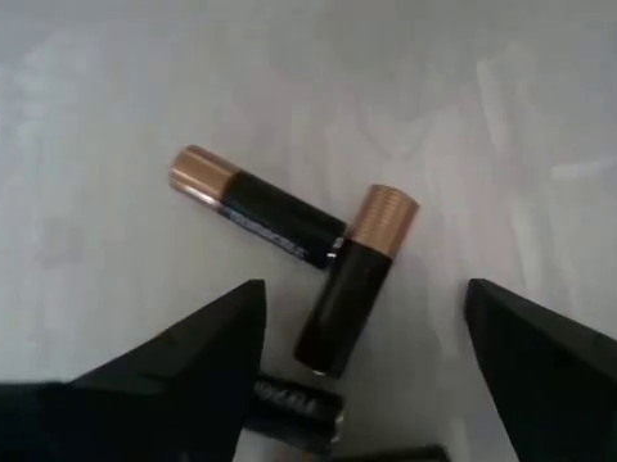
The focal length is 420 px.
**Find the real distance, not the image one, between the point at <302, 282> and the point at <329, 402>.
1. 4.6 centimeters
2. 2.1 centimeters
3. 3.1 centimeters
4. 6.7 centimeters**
3.

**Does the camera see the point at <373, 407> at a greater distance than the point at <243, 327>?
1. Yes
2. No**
1.

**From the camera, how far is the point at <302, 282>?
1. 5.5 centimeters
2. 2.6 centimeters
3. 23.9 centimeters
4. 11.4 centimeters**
4.

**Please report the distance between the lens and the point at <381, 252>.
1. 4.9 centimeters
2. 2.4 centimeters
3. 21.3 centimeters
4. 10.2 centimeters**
4.

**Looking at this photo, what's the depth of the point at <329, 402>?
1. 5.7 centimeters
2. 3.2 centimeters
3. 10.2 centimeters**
3.

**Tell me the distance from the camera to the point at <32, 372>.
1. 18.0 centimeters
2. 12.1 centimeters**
2.

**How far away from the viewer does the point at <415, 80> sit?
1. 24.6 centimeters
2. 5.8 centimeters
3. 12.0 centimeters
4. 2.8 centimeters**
3.

